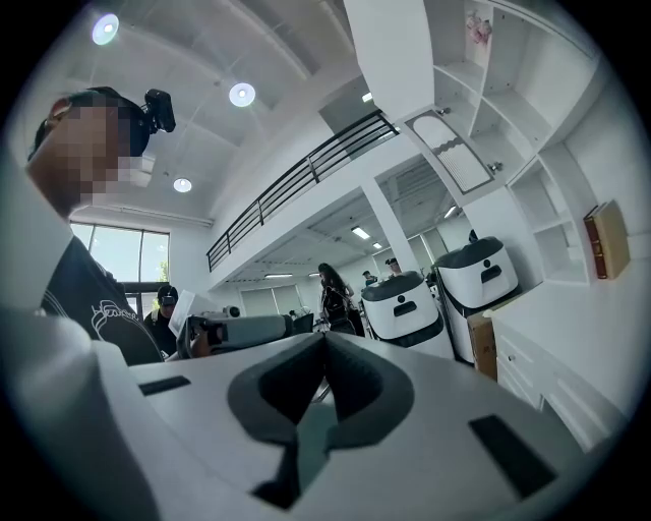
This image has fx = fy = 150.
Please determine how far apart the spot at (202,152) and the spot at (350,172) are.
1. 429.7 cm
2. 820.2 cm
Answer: 1
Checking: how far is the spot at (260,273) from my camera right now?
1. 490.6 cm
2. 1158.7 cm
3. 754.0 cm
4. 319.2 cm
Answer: 1
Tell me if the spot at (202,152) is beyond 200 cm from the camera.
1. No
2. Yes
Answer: 2
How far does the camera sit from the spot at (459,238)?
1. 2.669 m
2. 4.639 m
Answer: 2
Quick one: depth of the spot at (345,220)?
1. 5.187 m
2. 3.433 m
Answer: 2
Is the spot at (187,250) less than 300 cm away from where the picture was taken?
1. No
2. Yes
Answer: 1
